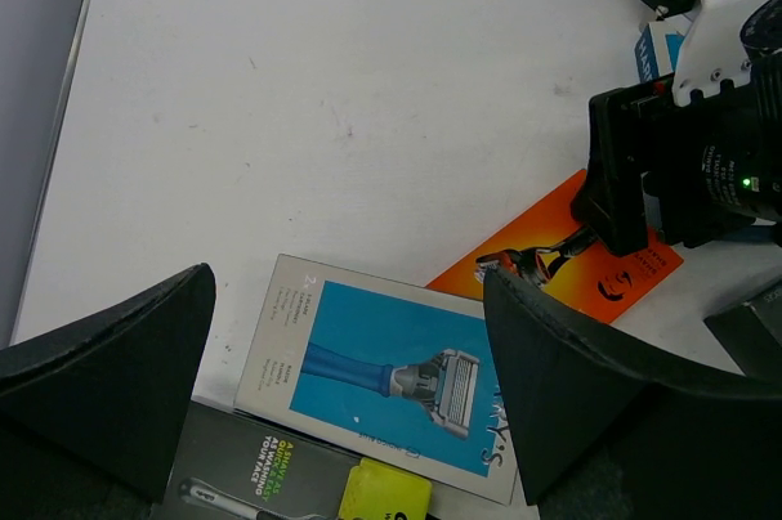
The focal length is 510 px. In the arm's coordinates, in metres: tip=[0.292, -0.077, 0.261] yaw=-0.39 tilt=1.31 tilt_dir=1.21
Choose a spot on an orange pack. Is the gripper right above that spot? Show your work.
Orange pack: at (543, 246)
Spot straight below the gripper: (391, 368)
Error right in the image ~ 0.111 m
Error up in the image ~ 0.091 m
Image right, in the arm's axes = (cos(yaw), sin(yaw)) = (cos(-0.39), sin(-0.39)) = (0.925, -0.380)
Image up, in the arm's axes = (-sin(yaw), cos(yaw)) = (0.380, 0.925)
Move = error right * image right + error up * image up = 0.111 * (0.925, -0.380) + 0.091 * (0.380, 0.925) = (0.137, 0.042) m
Target = tip + move = (0.292, -0.077) + (0.137, 0.042) = (0.429, -0.035) m
Distance to move = sqrt(0.137**2 + 0.042**2) = 0.143 m
Lined up (within 0.02 m)? 0.143 >= 0.02, so no
